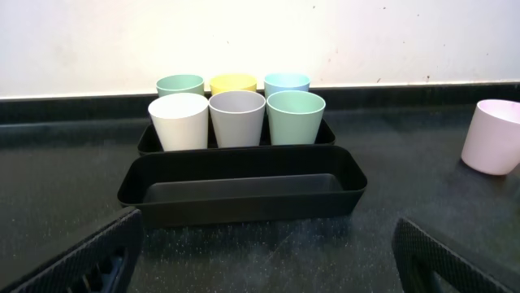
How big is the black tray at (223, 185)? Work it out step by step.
Actual span ~ 27.5 cm
Edges: (118, 192), (365, 177)
Span in the image = sqrt((365 - 118)**2 + (192 - 177)**2) = 247 px
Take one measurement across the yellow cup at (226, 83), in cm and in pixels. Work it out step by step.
Actual span ~ 8.2 cm
Edges: (210, 85), (256, 81)
Span in the image = sqrt((256 - 210)**2 + (85 - 81)**2) = 46 px
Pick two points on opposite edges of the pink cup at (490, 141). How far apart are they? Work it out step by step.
Actual span ~ 10.8 cm
Edges: (490, 100), (490, 174)
Span in the image = 174 - 100 = 74 px
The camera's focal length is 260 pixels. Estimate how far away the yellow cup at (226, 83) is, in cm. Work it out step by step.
Depth = focal length * actual span / span in the image = 260 * 8.2 / 46 = 46.3 cm
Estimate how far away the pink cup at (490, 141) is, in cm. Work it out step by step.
Depth = focal length * actual span / span in the image = 260 * 10.8 / 74 = 37.9 cm
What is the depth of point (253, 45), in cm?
50.3
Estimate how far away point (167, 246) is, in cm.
27.1
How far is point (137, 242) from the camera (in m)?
0.095
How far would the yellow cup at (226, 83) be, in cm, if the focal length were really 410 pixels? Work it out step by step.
Depth = focal length * actual span / span in the image = 410 * 8.2 / 46 = 73.1 cm
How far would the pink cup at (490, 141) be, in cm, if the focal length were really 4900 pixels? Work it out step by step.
Depth = focal length * actual span / span in the image = 4900 * 10.8 / 74 = 715.1 cm
